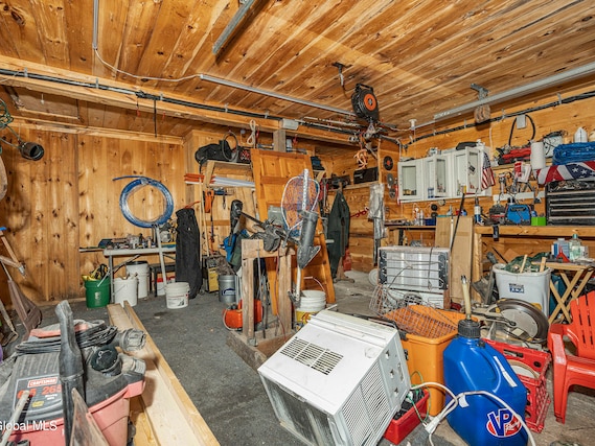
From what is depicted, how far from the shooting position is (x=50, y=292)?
13.1 ft

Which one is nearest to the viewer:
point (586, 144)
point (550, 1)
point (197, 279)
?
point (550, 1)

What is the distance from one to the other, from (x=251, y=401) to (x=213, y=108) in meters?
3.09

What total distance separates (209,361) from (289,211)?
1.40 metres

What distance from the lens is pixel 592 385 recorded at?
5.28ft

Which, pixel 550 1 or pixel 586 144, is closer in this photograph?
pixel 550 1

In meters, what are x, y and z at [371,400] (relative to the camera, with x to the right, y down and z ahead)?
(0.34, 0.81, 1.32)

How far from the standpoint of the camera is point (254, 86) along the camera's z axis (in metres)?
3.05

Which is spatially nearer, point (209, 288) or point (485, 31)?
point (485, 31)

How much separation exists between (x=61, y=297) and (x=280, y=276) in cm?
377

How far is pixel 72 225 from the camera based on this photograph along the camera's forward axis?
4.15 meters

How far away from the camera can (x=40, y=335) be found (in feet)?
3.50

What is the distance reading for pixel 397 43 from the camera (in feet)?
7.74

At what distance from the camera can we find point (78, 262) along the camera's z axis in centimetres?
419

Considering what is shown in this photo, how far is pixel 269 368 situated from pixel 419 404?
34.7 inches

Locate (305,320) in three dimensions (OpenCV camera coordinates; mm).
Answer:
(63, 775, 2288)

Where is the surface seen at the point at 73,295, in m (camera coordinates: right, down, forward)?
(-3.35, 1.08, 4.14)

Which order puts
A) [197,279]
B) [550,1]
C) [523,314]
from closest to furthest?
[550,1], [523,314], [197,279]

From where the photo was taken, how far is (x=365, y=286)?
481cm

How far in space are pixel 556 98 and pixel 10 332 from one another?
677 centimetres

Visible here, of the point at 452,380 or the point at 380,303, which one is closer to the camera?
the point at 452,380

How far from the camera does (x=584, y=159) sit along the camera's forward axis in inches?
122

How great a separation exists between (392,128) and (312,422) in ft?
14.5
